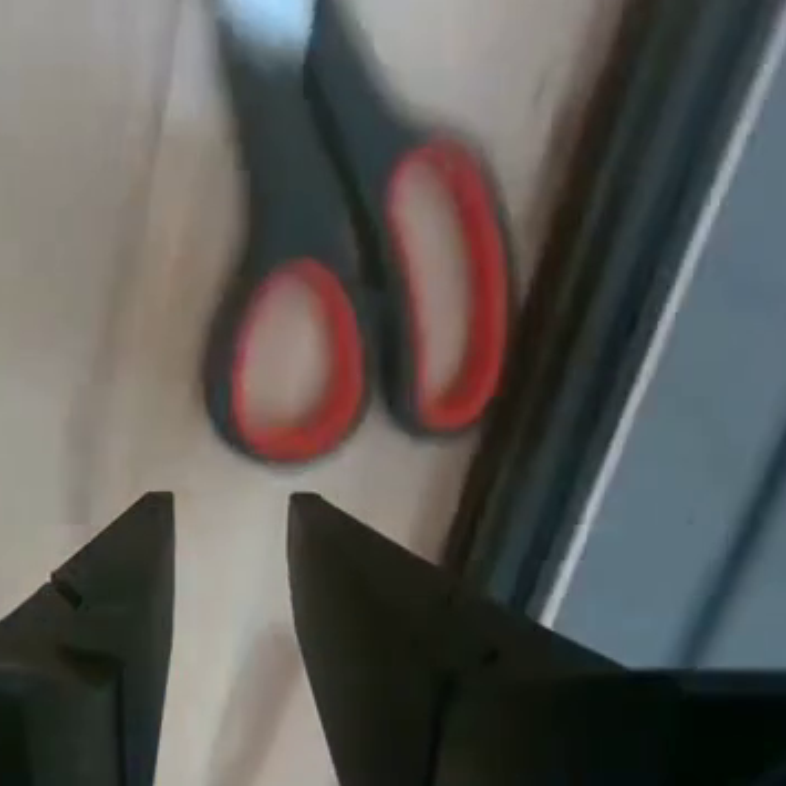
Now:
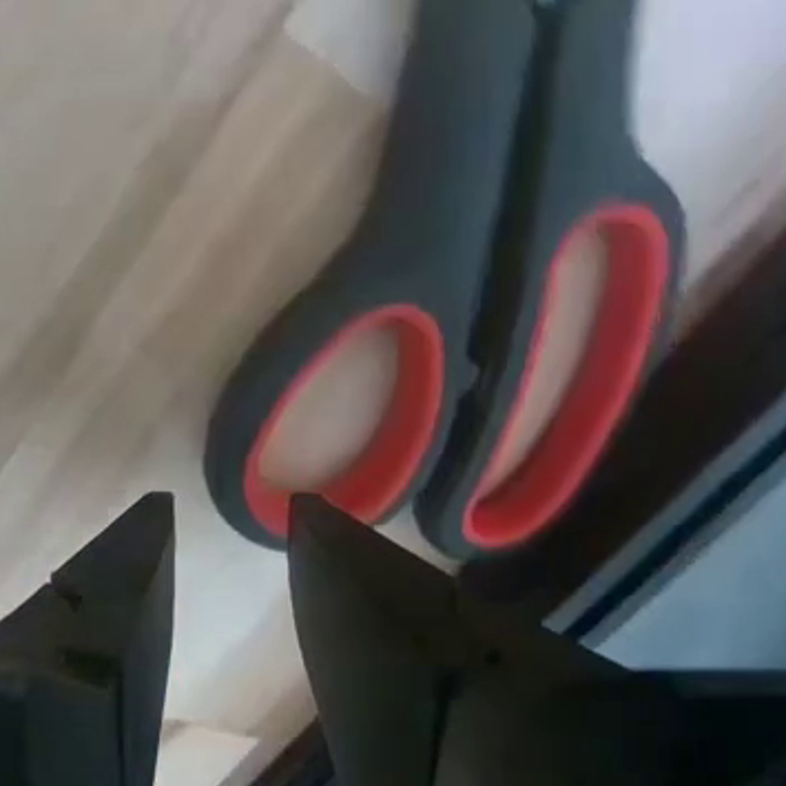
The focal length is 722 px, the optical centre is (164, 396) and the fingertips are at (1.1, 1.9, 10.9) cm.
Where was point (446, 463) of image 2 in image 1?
[389, 364]
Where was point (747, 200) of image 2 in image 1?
[538, 113]
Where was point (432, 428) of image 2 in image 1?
[360, 345]
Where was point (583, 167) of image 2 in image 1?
[375, 133]
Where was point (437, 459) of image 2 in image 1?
[379, 364]
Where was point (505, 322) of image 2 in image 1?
[378, 251]
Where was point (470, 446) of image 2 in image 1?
[400, 349]
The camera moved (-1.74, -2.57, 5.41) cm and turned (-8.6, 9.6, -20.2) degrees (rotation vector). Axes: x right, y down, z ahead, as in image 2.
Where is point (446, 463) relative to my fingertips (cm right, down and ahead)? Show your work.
In image 1: (389, 364)
Lens distortion: small
With the camera's turn undone = (389, 364) rotated by (8.6, -9.6, 20.2) degrees = (281, 317)
Shift in x = 281 - 446 = -165 px
Pixels from centre = 281 - 164 = 117 px
Depth = (focal length * move right - pixels from centre * move ahead) / shift = (722 * (-1.74) - 117 * 5.41) / (-165) = (-1256.28 - 632.97) / (-165) = -1889.25 / (-165) = 11.4 cm
Right of the camera = (x - centre x) * depth / focal length = (446 - 164) * 11.4 / 722 = 4.5 cm
Down from the camera = (y - centre y) * depth / focal length = (463 - 396) * 11.4 / 722 = 1.1 cm
From the fingertips = (right, down, depth) - fingertips = (4.5, 1.1, 11.4) - (1.1, 1.9, 10.9) = (3.4, -0.8, 0.5) cm
Between the fingers? maybe
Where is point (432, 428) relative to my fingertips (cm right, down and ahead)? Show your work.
In image 1: (360, 345)
Lens distortion: small
With the camera's turn undone = (360, 345) rotated by (8.6, -9.6, 20.2) degrees = (263, 289)
Shift in x = 263 - 432 = -169 px
Pixels from centre = 263 - 164 = 99 px
Depth = (focal length * move right - pixels from centre * move ahead) / shift = (722 * (-1.74) - 99 * 5.41) / (-169) = (-1256.28 - 535.59) / (-169) = -1791.87 / (-169) = 10.6 cm
Right of the camera = (x - centre x) * depth / focal length = (432 - 164) * 10.6 / 722 = 3.9 cm
Down from the camera = (y - centre y) * depth / focal length = (428 - 396) * 10.6 / 722 = 0.5 cm
From the fingertips = (right, down, depth) - fingertips = (3.9, 0.5, 10.6) - (1.1, 1.9, 10.9) = (2.8, -1.4, -0.3) cm
Between the fingers? maybe
